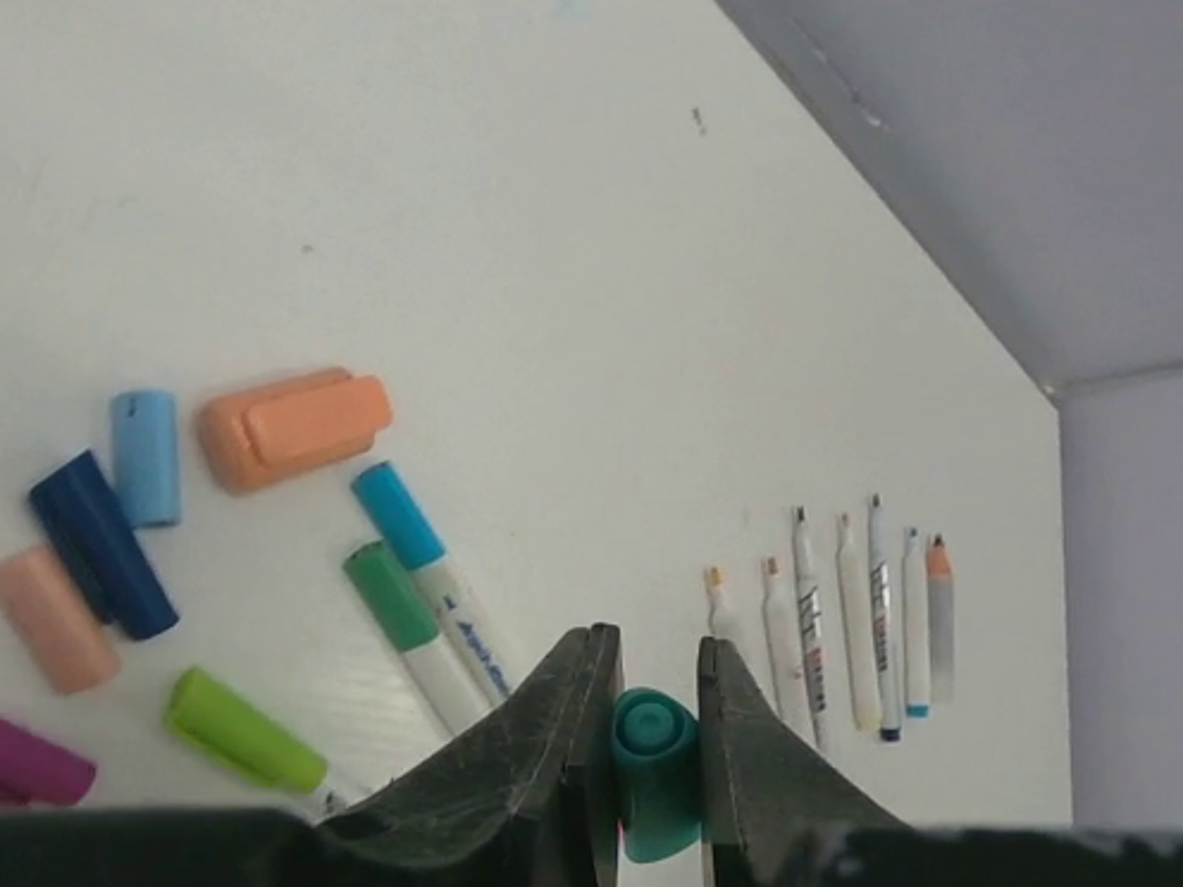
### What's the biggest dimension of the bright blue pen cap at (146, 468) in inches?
1.2 inches.

